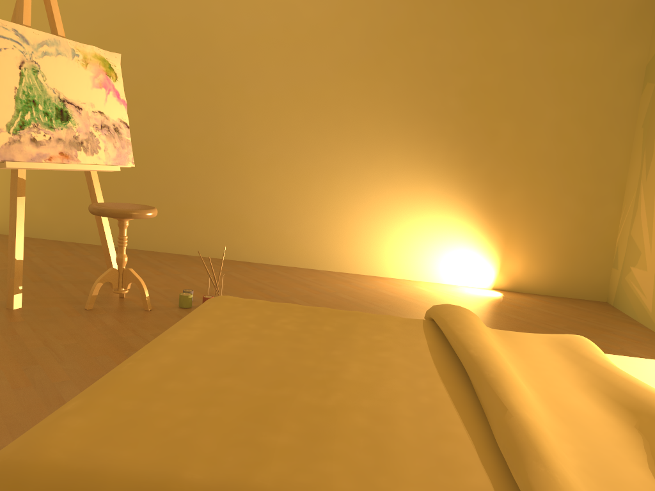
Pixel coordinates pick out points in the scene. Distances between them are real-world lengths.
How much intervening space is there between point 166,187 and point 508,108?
2.81m

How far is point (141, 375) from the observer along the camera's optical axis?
3.74ft

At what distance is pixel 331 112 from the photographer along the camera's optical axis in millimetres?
4495

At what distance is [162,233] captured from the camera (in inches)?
188

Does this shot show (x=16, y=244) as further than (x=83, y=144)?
No

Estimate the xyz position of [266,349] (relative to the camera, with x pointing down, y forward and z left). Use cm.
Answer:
(25, 136, 15)

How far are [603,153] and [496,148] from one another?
0.80 m

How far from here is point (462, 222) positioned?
4495mm

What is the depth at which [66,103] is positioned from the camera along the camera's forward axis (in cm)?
319

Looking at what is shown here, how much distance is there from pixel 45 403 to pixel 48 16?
232 centimetres

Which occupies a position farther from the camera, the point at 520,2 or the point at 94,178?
the point at 520,2

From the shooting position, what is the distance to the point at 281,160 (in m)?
4.59

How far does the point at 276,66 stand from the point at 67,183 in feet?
6.67

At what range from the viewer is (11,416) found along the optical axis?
1.79 metres

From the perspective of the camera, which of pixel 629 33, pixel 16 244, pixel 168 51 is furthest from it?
pixel 168 51

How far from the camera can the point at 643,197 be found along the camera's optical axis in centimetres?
400

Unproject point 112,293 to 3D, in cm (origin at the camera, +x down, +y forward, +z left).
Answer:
(28, 336, 127)

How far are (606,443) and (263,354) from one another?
0.73 m

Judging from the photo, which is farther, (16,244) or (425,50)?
(425,50)

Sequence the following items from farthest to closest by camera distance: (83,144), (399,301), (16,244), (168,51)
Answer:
1. (168,51)
2. (399,301)
3. (83,144)
4. (16,244)

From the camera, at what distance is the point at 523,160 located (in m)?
4.38

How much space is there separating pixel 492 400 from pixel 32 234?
15.8ft

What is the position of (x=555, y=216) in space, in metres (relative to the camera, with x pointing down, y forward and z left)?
(-0.23, 4.41, -1.77)
